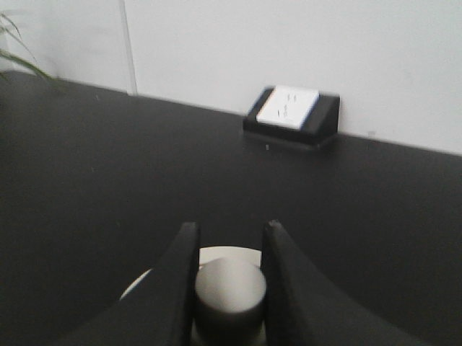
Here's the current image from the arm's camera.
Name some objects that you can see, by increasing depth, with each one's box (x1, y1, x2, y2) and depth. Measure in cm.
1. black box: [243, 87, 340, 145]; 57.8 cm
2. green plant: [0, 12, 53, 80]; 124.4 cm

